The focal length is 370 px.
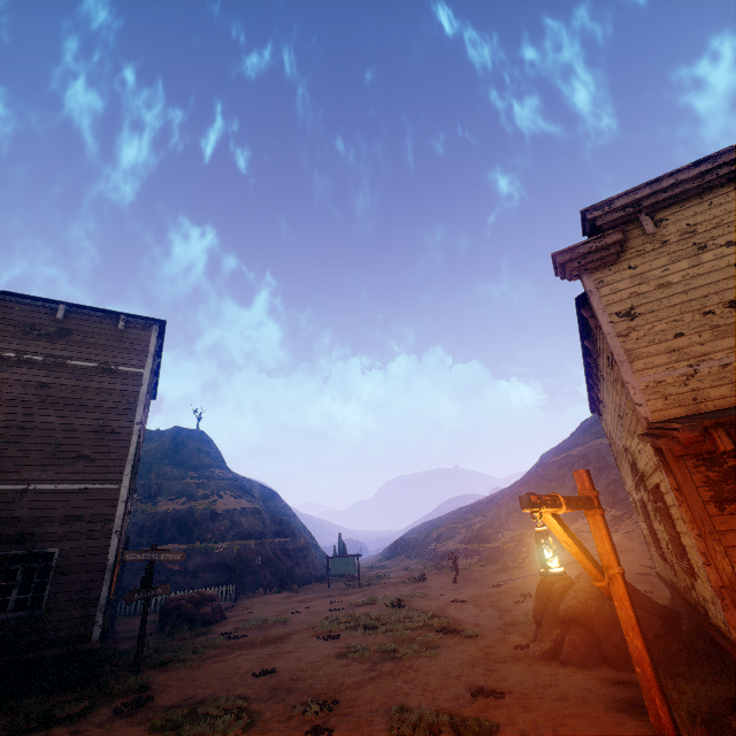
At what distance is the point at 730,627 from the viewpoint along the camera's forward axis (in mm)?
5172

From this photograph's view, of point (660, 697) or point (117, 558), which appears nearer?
point (660, 697)

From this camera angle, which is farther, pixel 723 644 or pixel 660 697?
pixel 723 644

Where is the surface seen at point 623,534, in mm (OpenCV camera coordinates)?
(15905, 10329, 22875)

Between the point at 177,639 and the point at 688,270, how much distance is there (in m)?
19.5

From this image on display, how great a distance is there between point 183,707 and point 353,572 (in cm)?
2238

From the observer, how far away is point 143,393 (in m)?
12.9

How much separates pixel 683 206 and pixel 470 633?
12403mm

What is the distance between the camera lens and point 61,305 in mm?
12688

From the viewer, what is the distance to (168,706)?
7.93 metres

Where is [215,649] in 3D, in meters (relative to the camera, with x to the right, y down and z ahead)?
(-4.99, 9.22, 12.06)

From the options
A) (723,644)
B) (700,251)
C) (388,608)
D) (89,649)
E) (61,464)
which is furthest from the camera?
(388,608)

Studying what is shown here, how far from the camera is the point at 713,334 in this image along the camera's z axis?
6.41m

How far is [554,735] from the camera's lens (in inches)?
216

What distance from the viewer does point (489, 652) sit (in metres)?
9.62

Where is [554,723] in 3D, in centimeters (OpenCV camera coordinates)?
(293, 557, 576)

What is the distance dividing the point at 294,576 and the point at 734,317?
3255 centimetres

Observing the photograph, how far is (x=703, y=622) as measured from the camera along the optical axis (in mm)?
6633

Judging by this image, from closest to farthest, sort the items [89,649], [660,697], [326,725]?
[660,697], [326,725], [89,649]

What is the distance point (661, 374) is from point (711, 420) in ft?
8.65

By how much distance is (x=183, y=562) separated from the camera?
85.2 feet

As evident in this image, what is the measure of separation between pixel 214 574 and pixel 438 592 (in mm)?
15923

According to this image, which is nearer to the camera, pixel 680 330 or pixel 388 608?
pixel 680 330
